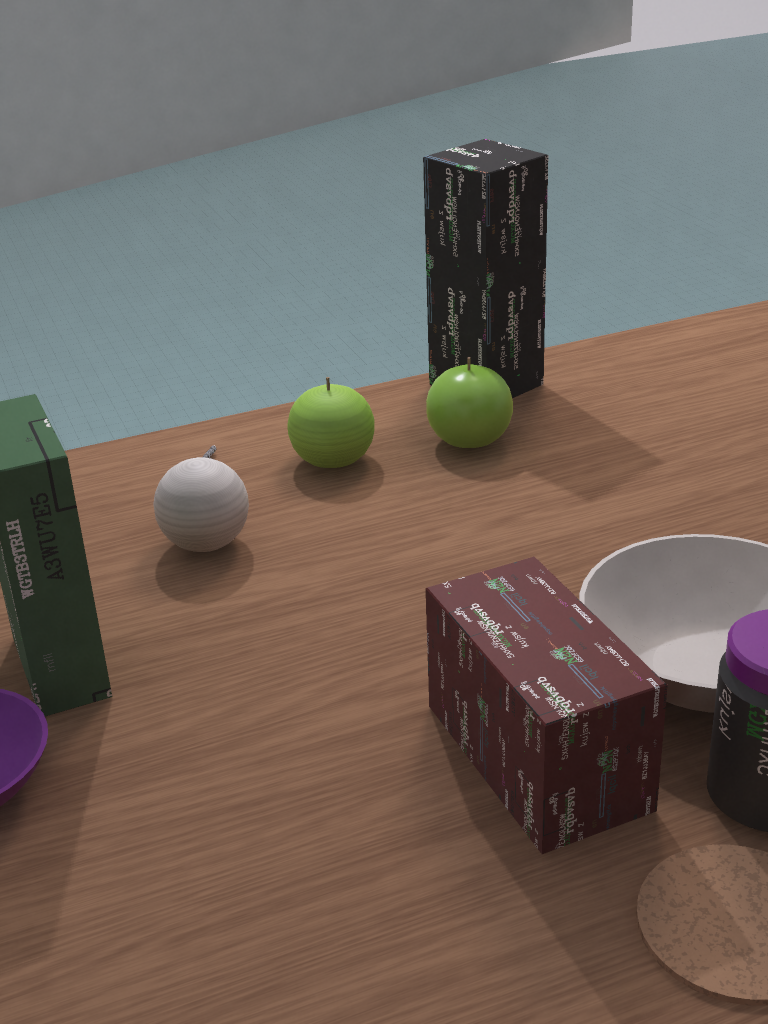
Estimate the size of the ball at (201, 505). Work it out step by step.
Actual size ≈ 6.4 cm
Opposite edges: (153, 505), (248, 505)
Size in the image = 248 - 153 = 95 px
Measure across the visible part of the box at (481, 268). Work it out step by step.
Actual size ≈ 9.6 cm
Opposite edges: (426, 268), (545, 268)
Size in the image = 545 - 426 = 119 px
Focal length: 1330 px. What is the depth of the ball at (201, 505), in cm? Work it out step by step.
Distance = focal length * actual size / size in the image = 1330 * 6.4 / 95 = 89.6 cm
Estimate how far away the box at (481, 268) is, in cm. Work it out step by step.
Distance = focal length * actual size / size in the image = 1330 * 9.6 / 119 = 107.3 cm
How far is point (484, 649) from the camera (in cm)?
67.2
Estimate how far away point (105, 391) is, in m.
3.052
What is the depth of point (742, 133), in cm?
465.3
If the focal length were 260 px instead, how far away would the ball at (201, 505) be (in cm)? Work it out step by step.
Distance = focal length * actual size / size in the image = 260 * 6.4 / 95 = 17.5 cm
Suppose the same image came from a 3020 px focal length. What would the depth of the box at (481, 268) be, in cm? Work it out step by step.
Distance = focal length * actual size / size in the image = 3020 * 9.6 / 119 = 243.6 cm
